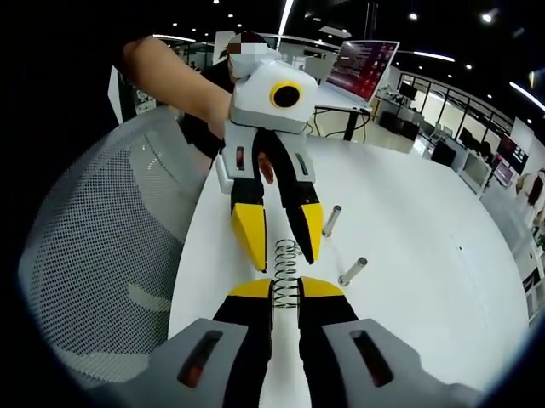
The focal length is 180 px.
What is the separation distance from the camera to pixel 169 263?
0.712 ft

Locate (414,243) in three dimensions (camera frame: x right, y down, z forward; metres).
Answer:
(0.260, 0.083, 0.273)

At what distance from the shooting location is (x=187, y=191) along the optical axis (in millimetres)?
293

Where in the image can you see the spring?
(287,265)

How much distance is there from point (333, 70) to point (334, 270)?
73.8 centimetres

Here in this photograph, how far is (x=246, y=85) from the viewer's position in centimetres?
12.6

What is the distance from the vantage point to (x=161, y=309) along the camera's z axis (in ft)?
0.545

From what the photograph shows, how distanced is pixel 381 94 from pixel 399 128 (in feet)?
3.734

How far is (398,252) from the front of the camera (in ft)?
0.836

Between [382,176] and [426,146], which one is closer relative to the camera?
[382,176]

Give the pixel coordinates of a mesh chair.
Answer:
(93, 255)

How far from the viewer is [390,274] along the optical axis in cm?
22.2

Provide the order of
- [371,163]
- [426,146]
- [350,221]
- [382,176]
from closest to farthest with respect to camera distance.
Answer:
1. [350,221]
2. [382,176]
3. [371,163]
4. [426,146]

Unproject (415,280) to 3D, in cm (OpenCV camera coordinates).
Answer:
(22.3, 13.1, 21.3)

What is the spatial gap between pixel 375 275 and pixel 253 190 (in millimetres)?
218

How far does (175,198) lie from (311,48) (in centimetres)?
605.5

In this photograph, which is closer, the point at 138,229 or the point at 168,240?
the point at 138,229

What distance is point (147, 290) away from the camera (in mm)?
162

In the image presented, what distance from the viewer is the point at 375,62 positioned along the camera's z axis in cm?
35.7
